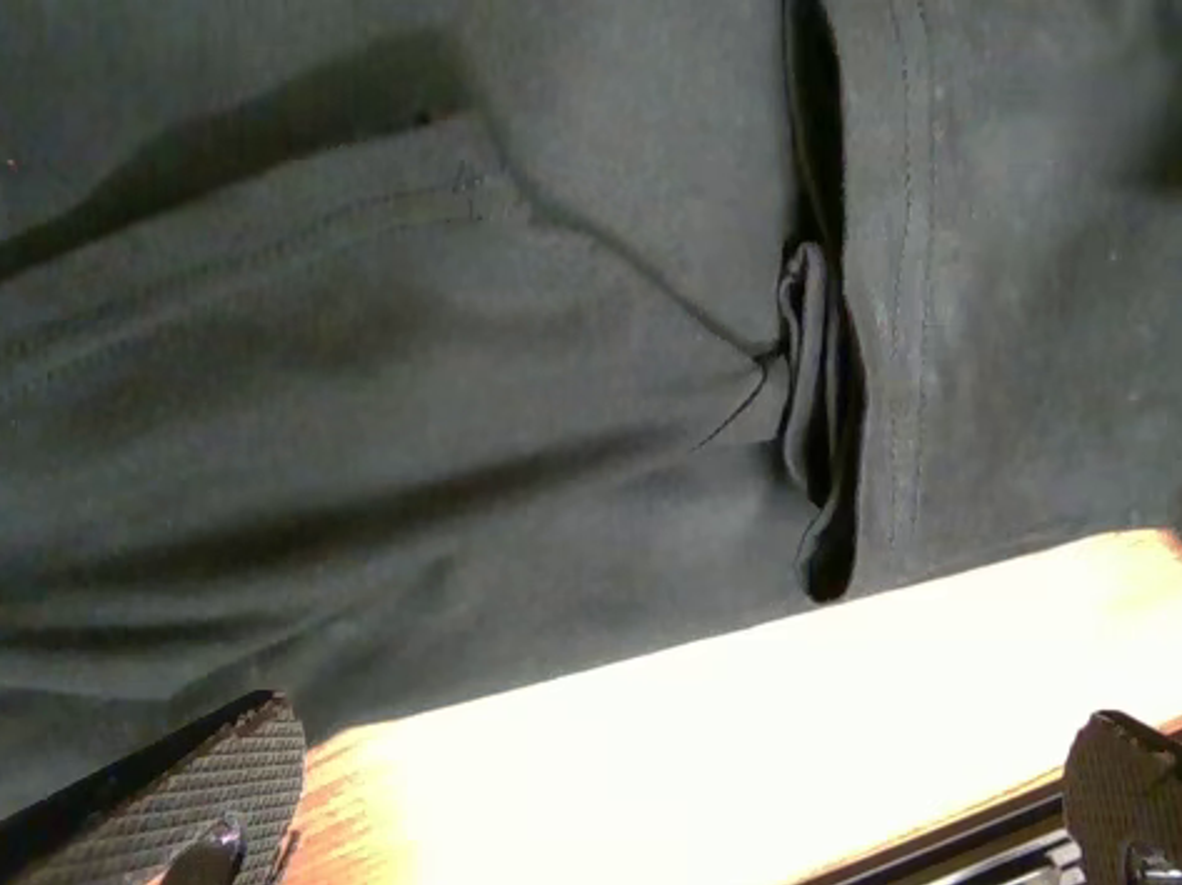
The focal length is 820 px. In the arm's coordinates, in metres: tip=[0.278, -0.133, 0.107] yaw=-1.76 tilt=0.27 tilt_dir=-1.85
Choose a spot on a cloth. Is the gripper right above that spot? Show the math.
Cloth: at (496, 338)
Spot straight below the gripper: (568, 404)
Error right in the image ≈ -0.014 m
Error up in the image ≈ 0.018 m
Image right, in the arm's axes = (cos(yaw), sin(yaw)) = (cos(-1.76), sin(-1.76)) = (-0.188, -0.982)
Image up, in the arm's axes = (-sin(yaw), cos(yaw)) = (0.982, -0.188)
Move = error right × image right + error up × image up = -0.014 × (-0.188, -0.982) + 0.018 × (0.982, -0.188) = (0.020, 0.010) m
New position = tip + move = (0.278, -0.133) + (0.020, 0.010) = (0.298, -0.123) m
Distance to move = √(0.020² + 0.010²) = 0.022 m
Lined up (within 0.02 m)? 0.022 ≥ 0.02, so no
